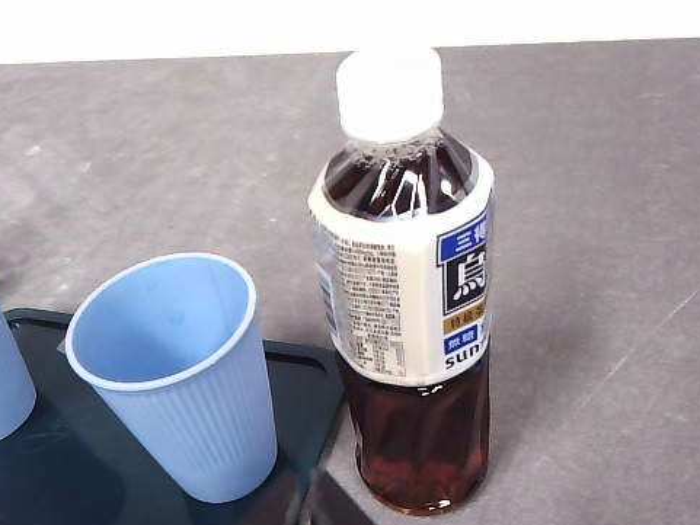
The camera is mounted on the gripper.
- farther object (the tray | the bottle near (400, 202)): the tray
- width (the bottle near (400, 202)): 5.7cm
